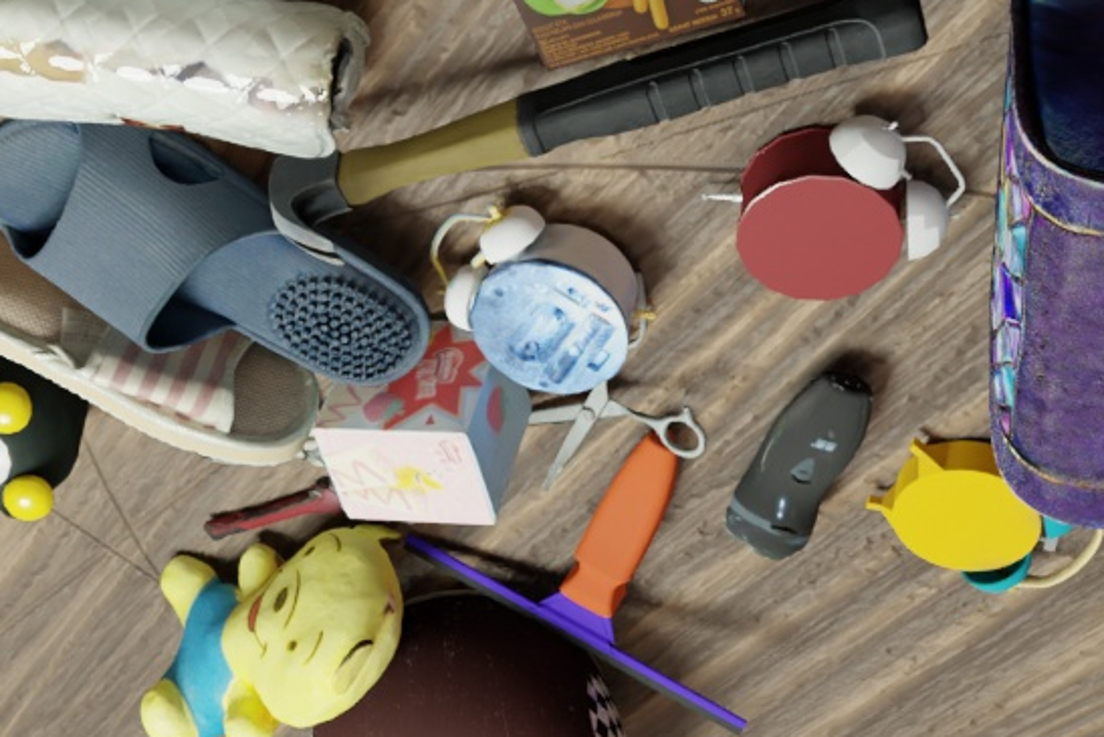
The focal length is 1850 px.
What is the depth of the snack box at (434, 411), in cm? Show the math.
Edges: (316, 422), (529, 422)
Actual span across the view ≈ 12.3 cm
Span in the image = 529 - 316 = 213 px
Depth = focal length · actual span / span in the image = 1850 · 12.3 / 213 = 106.8 cm
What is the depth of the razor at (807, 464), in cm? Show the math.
Edges: (850, 371), (753, 549)
Actual span across the view ≈ 11.8 cm
Span in the image = √((850 - 753)² + (549 - 371)²) = 203 px
Depth = focal length · actual span / span in the image = 1850 · 11.8 / 203 = 107.5 cm
